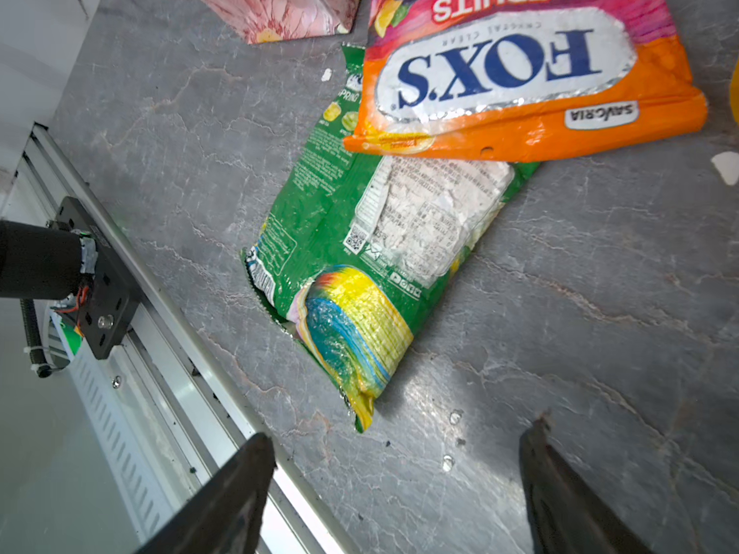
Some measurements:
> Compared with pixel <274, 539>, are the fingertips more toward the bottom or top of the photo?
Top.
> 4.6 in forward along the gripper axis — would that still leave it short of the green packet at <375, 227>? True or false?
False.
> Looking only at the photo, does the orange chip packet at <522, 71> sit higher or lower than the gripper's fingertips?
Higher.
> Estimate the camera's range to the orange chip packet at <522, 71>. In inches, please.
Approximately 5.1 in.
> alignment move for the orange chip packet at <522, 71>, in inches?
Right by 2.0 in and up by 3.7 in.
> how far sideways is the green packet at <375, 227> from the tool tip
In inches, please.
Left by 0.3 in.
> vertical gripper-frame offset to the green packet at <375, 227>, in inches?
Up by 1.3 in.
